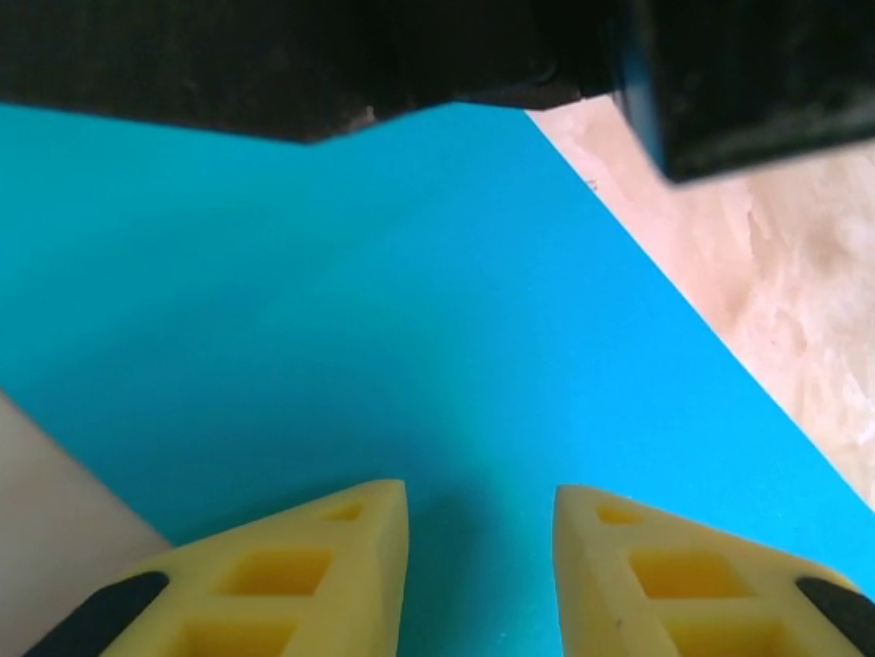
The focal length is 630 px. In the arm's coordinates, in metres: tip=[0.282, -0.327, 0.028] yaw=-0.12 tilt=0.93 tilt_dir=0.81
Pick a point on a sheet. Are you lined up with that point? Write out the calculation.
Sheet: at (456, 330)
Spot straight below the gripper: (432, 505)
Error right in the image ~ 0.004 m
Error up in the image ~ 0.030 m
Image right, in the arm's axes = (cos(yaw), sin(yaw)) = (cos(-0.12), sin(-0.12)) = (0.993, -0.120)
Image up, in the arm's axes = (-sin(yaw), cos(yaw)) = (0.120, 0.993)
Move = error right * image right + error up * image up = 0.004 * (0.993, -0.120) + 0.030 * (0.120, 0.993) = (0.008, 0.029) m
Goal = tip + move = (0.282, -0.327) + (0.008, 0.029) = (0.290, -0.298) m
Distance to move = sqrt(0.008**2 + 0.029**2) = 0.030 m
Lined up (within 0.02 m)? 0.030 >= 0.02, so no
